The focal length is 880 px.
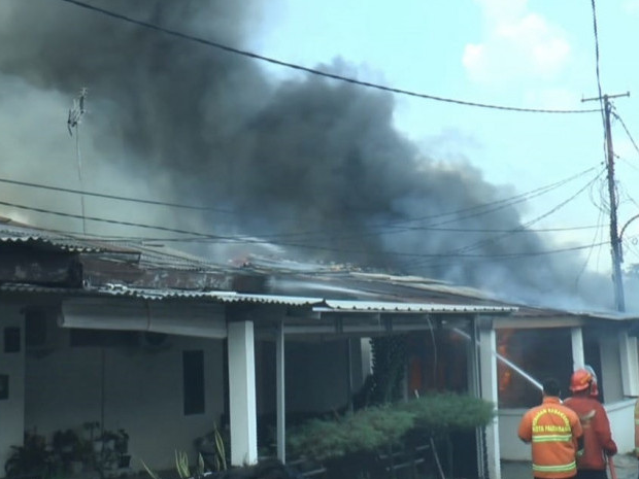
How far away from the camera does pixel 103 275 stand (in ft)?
29.6

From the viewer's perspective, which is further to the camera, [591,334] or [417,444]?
[591,334]

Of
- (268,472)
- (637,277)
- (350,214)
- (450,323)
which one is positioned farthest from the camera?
(637,277)

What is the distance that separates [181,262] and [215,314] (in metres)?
3.82

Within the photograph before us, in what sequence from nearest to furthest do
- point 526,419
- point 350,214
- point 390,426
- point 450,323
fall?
point 526,419, point 390,426, point 450,323, point 350,214

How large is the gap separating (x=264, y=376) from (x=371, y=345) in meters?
1.67

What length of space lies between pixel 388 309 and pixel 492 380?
9.89 ft

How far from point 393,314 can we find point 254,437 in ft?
8.47

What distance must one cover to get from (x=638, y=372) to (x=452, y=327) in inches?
328

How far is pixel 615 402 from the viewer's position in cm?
1649

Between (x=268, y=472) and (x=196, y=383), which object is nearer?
(x=268, y=472)

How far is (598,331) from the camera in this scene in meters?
16.7

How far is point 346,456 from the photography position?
9.36 meters

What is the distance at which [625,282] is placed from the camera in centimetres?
2982

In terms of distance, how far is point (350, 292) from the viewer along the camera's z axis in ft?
40.6

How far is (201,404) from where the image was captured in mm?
11392

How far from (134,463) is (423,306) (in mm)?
3810

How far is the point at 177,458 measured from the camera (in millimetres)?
9790

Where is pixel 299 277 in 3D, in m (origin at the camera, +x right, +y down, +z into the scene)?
(-0.29, 0.55, 12.64)

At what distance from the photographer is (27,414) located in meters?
9.31

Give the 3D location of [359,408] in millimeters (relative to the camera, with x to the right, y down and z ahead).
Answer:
(517, 2204, 11524)

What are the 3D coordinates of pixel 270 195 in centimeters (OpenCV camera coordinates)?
(-131, -119, 2372)

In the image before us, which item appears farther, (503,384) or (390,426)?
(503,384)
